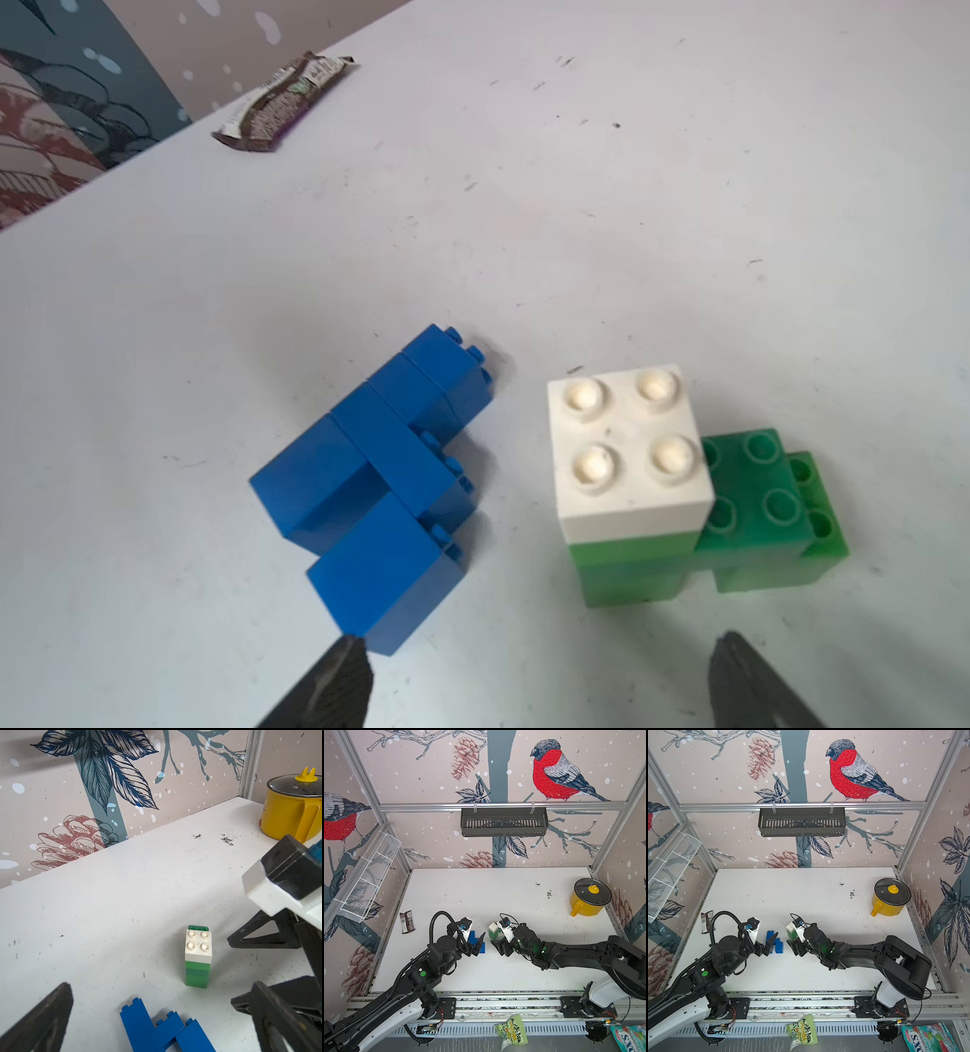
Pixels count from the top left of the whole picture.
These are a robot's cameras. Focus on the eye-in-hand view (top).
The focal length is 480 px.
* **gripper-frame in-plane end effector move to the white brick @ (629, 453):** Right by 19 mm, up by 30 mm.
* **gripper-frame in-plane end effector move to the snack bar @ (282, 106):** Left by 212 mm, up by 104 mm.
* **the blue bricks @ (377, 480) offset from gripper (L/R):** Left by 66 mm.
* **the blue bricks @ (377, 480) offset from the fingertips along pointing direction:** 93 mm.
